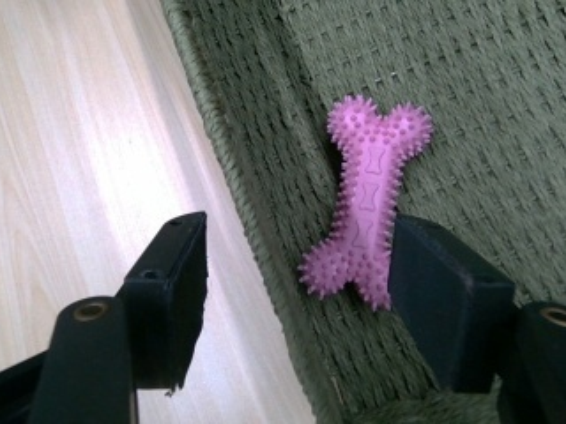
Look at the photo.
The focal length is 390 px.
For the point at (133, 163) versus the pink spiky bone toy at (365, 204), closer to the camera is the pink spiky bone toy at (365, 204).
For the point at (374, 239) versus the point at (117, 99), closer to the camera is the point at (374, 239).
For the point at (175, 375) versus the point at (386, 364), closer to the camera is the point at (175, 375).
Looking through the camera, the point at (450, 214) is about 24 centimetres away.
Measured from the camera, the point at (550, 295) is 22 centimetres away.
The distance from the pink spiky bone toy at (365, 204) to the point at (450, 214) is 6 centimetres.
From the point at (374, 239) to the point at (133, 163) it is 17 centimetres.
